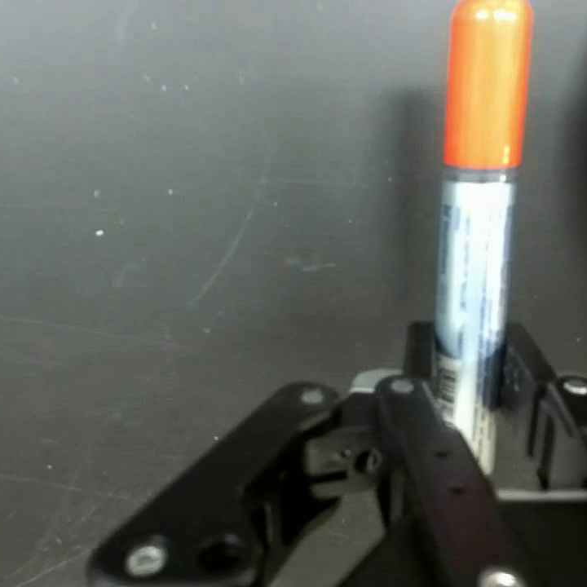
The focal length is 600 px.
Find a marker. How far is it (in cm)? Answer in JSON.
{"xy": [491, 25], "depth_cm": 14.0}
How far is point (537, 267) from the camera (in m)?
0.209
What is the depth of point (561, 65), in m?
0.188
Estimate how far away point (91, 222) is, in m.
0.200
